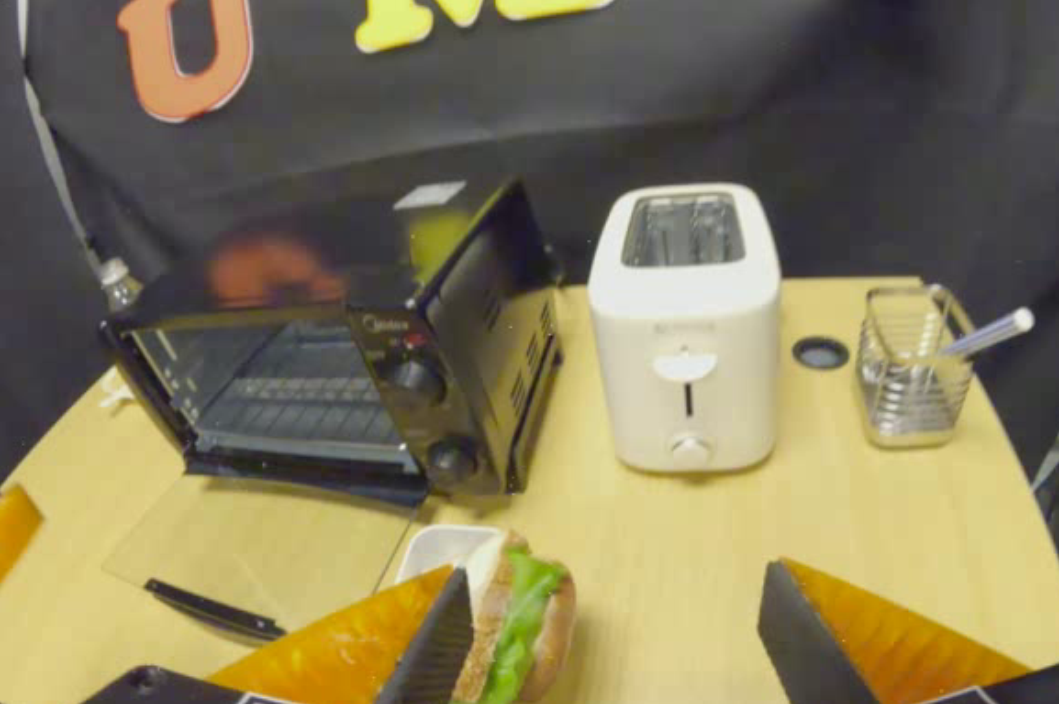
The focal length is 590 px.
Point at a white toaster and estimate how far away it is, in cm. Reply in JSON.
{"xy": [685, 323], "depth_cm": 36.5}
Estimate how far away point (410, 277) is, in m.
0.332
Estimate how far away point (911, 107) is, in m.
0.579
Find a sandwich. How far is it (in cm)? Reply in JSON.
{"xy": [518, 635], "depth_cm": 22.8}
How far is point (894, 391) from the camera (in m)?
0.407
